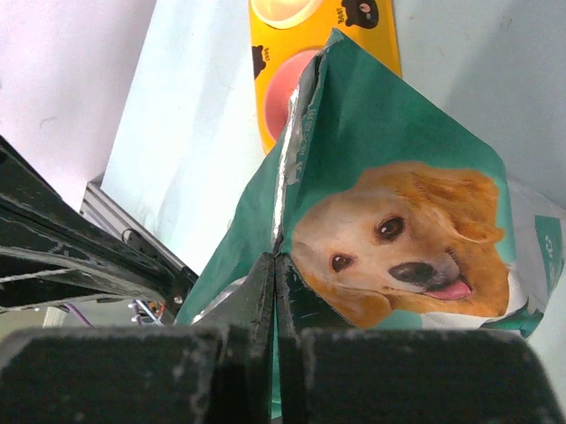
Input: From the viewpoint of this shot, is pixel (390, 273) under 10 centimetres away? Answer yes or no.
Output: no
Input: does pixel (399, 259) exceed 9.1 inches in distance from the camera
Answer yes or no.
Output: no
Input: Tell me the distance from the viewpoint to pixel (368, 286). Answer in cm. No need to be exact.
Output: around 18 centimetres
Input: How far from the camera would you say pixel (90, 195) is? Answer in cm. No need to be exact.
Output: around 85 centimetres
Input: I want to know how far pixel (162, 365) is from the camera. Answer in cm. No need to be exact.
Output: around 3 centimetres
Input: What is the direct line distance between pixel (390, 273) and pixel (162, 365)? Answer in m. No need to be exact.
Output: around 0.16 metres
